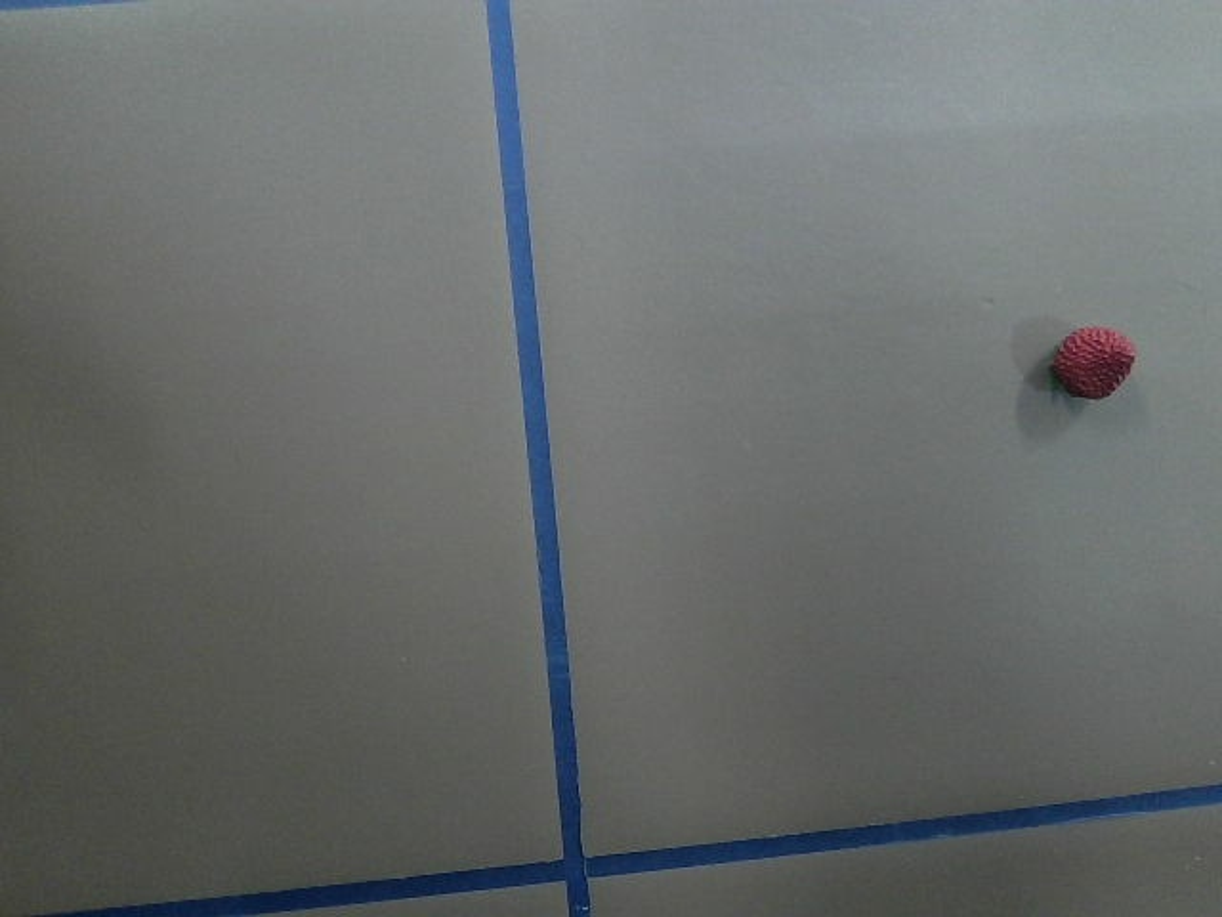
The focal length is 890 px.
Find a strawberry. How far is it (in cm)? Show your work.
Position in the image: (1093, 362)
Opposite edges: (1075, 395), (1109, 329)
Span in pixels = √((1109 − 1075)² + (395 − 329)²) = 74 px
True span ≈ 3.1 cm
Distance = focal length × true span / span in pixels = 890 × 3.1 / 74 = 37.3 cm
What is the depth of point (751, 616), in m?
0.392
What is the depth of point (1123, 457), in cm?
39.9
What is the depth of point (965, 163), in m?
0.388
